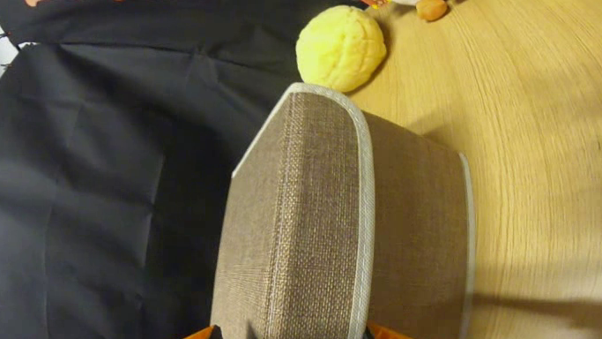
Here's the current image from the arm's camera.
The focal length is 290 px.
From where this photo was taken, how far away is pixel (228, 155)?

Around 980 mm.

From where this photo was taken, how far away is pixel (154, 172)?

Around 872 mm.

what depth is the woven box lid at (298, 261) at

Around 122 mm.

Need to know the nearer one: pixel (452, 75) or the yellow ball at (341, 48).

Pixel (452, 75).

Tell me which of pixel (413, 254) and pixel (265, 55) sits nearer to the lens.

Pixel (413, 254).

I'm wondering how far the woven box lid at (298, 261) is from the yellow ball at (341, 48).

Around 387 mm.

